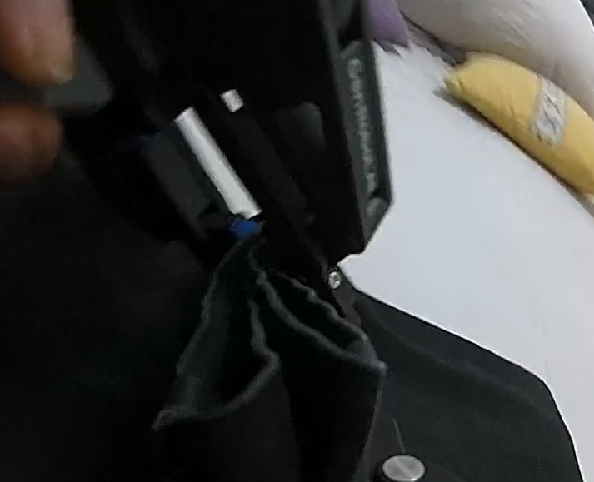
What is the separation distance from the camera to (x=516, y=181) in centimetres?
67.4

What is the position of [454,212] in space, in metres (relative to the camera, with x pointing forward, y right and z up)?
(0.475, 0.151, 0.027)

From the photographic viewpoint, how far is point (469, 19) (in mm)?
1235

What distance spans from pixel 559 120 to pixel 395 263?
70.3 centimetres

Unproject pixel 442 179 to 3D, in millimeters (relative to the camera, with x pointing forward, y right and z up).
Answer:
(520, 152, 64)

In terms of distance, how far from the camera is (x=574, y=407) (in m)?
0.333

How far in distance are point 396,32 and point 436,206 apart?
0.629 m

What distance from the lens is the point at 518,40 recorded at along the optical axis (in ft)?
4.007

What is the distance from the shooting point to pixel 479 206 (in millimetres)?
516

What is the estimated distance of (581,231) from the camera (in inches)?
26.71

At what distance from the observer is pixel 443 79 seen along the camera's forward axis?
0.929 m

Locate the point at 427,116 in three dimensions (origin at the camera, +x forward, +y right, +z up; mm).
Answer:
(666, 177, 168)

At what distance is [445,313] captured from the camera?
1.107 ft

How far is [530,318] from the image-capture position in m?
0.398
